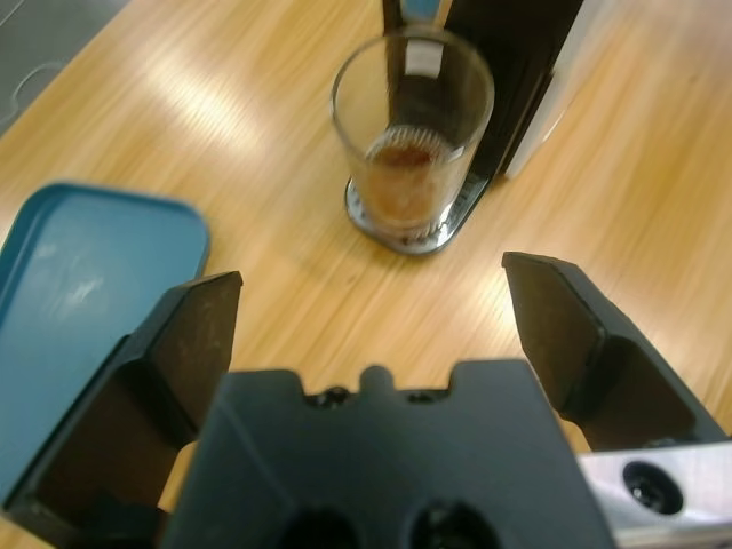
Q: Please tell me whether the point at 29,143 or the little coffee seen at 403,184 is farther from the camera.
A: the point at 29,143
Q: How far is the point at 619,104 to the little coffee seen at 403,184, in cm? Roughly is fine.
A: 23 cm
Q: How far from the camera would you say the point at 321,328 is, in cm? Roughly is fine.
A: 24 cm
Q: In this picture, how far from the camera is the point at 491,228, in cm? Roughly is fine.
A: 25 cm
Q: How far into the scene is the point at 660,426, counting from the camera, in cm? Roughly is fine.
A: 6 cm
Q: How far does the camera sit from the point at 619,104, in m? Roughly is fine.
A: 0.26 m
